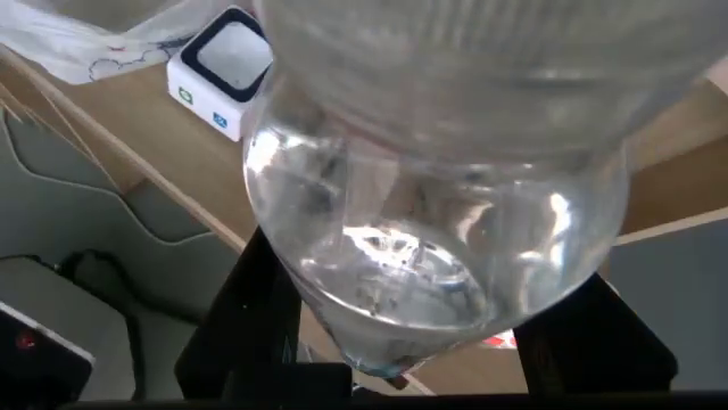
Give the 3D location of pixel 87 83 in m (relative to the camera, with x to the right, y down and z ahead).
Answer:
(-0.297, -0.128, 0.397)

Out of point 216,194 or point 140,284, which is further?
point 140,284

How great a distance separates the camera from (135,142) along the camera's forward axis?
0.396 meters

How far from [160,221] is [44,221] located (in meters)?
0.244

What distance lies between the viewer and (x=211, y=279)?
92.5cm

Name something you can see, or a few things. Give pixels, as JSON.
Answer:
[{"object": "bottle", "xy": [431, 170]}, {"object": "scanner", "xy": [222, 68]}]

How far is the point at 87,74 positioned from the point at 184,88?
103mm

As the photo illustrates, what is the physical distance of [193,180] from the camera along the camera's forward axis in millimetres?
401

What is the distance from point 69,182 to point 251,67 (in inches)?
30.39

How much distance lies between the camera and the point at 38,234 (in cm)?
84.3

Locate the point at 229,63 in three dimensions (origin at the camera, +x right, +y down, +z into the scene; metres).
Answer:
(-0.142, -0.149, 0.394)

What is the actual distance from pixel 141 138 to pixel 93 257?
2.094 ft

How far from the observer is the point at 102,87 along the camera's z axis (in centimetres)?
40.1

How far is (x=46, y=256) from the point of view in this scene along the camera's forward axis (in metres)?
0.840

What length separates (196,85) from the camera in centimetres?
37.6

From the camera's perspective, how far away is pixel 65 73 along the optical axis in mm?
371
